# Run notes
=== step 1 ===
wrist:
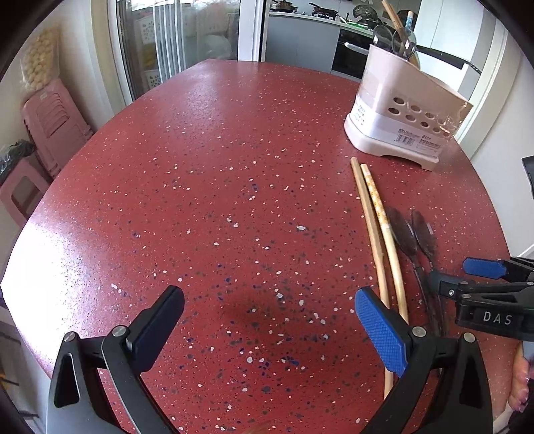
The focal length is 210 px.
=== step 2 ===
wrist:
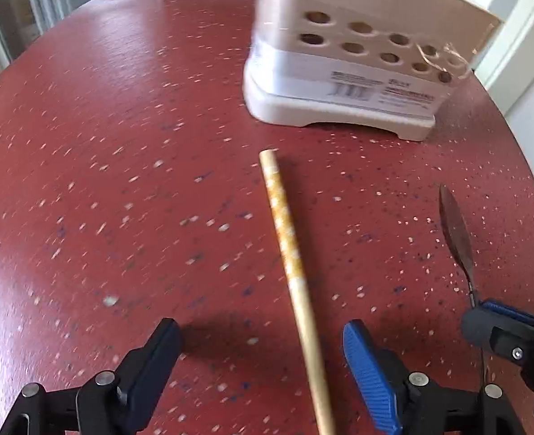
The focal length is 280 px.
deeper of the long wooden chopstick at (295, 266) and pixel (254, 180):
pixel (254, 180)
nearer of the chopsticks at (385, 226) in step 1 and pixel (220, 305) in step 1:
pixel (220, 305) in step 1
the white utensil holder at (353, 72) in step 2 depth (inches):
5.9
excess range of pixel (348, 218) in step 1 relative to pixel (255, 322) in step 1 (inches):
1.9
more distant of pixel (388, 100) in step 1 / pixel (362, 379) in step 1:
pixel (388, 100) in step 1
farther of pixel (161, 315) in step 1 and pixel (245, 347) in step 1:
pixel (245, 347) in step 1
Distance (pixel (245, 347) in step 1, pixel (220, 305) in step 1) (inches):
1.2
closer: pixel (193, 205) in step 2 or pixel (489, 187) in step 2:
pixel (193, 205) in step 2
